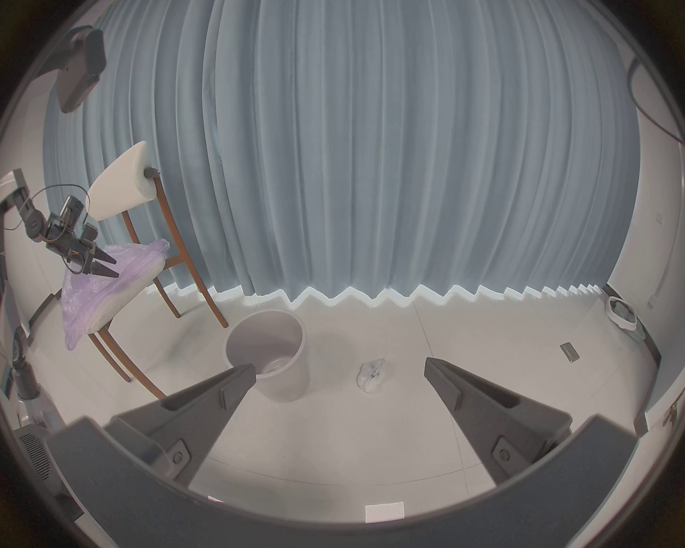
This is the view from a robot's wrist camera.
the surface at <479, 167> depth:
53.3 centimeters
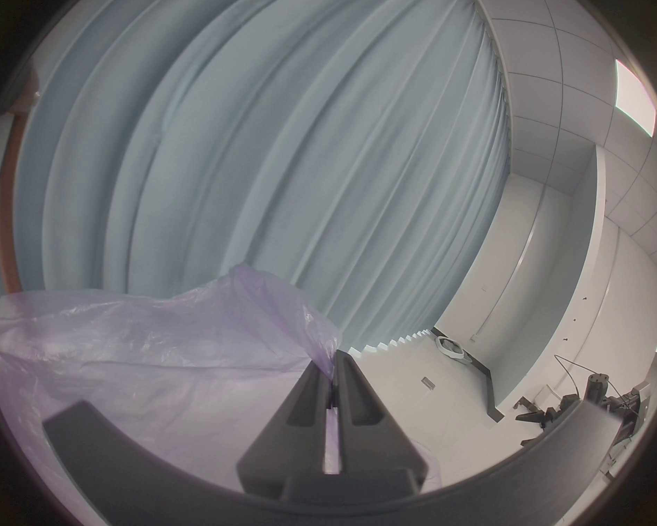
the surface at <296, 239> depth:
47.1 centimeters
